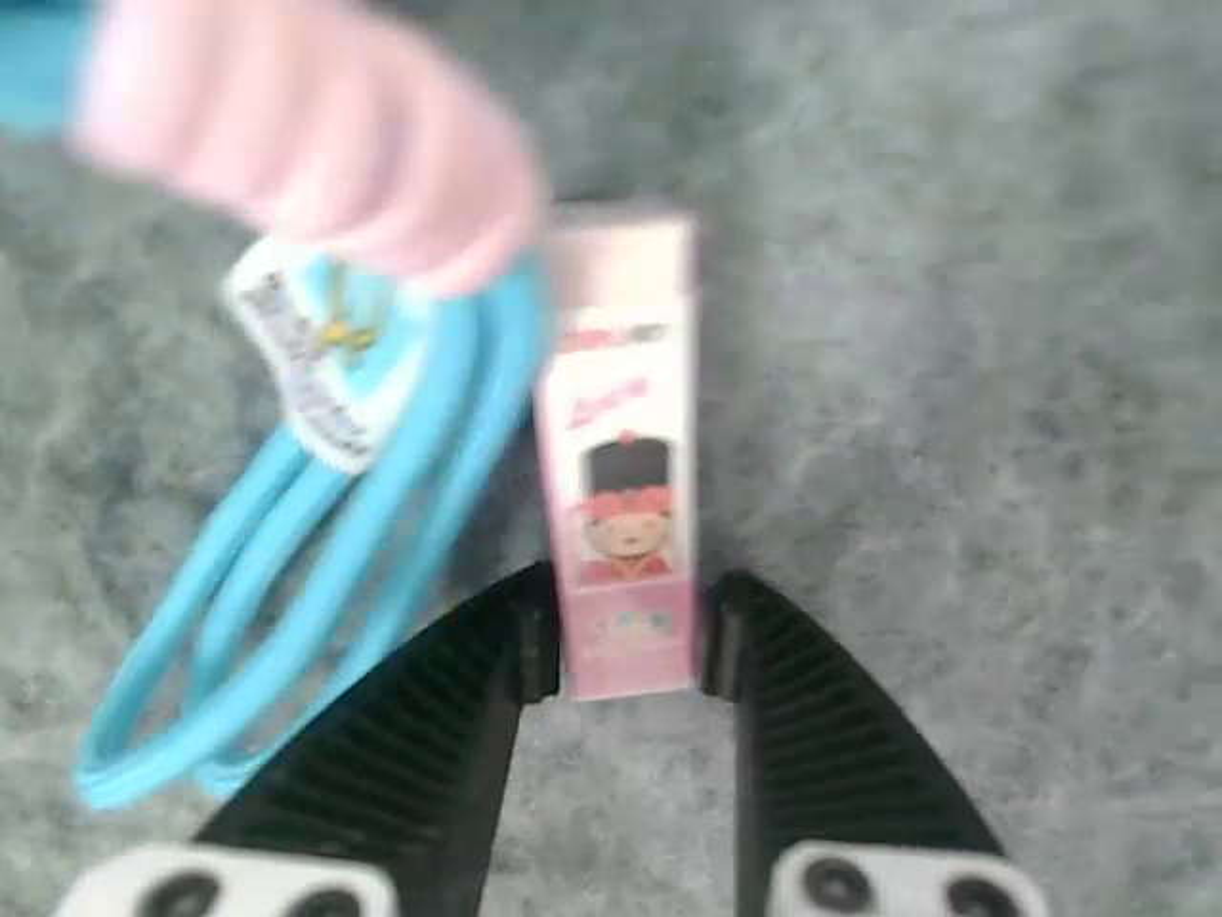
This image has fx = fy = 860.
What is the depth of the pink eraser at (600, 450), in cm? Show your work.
Physical size ≈ 1.9 cm
Edges: (541, 450), (694, 450)
Size in the image = 694 - 541 = 153 px
Depth = focal length · physical size / size in the image = 860 · 1.9 / 153 = 10.7 cm
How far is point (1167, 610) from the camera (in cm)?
12.3
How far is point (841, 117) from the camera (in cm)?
9.6
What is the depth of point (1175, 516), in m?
0.117
